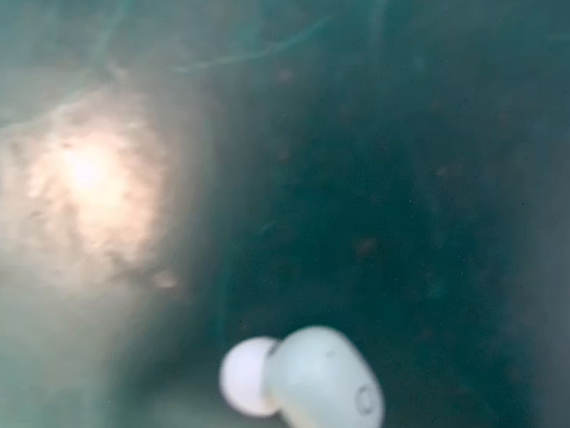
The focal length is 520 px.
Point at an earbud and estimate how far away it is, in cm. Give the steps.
Pixel: (305, 376)
Endpoints: (237, 344), (382, 422)
Size in the image = √((382 - 237)² + (422 - 344)²) = 165 px
Real size ≈ 3.0 cm
Depth = focal length × real size / size in the image = 520 × 3.0 / 165 = 9.5 cm
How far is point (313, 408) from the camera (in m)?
0.092
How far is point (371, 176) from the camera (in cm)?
8.3
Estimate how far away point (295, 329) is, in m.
0.094
